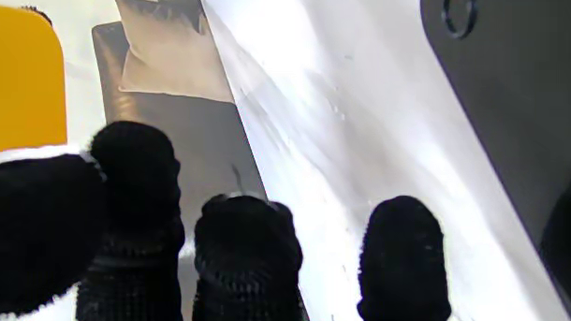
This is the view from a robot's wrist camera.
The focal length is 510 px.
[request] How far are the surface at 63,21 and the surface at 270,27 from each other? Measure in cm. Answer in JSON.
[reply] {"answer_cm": 46.6}
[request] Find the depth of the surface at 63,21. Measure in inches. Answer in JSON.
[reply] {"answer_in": 29.0}
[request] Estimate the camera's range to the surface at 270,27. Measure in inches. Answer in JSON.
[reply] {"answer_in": 15.8}
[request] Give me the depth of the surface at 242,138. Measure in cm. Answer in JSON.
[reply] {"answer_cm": 67.1}
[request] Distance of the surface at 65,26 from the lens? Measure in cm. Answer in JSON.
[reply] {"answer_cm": 73.3}
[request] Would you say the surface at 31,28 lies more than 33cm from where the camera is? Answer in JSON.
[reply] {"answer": false}
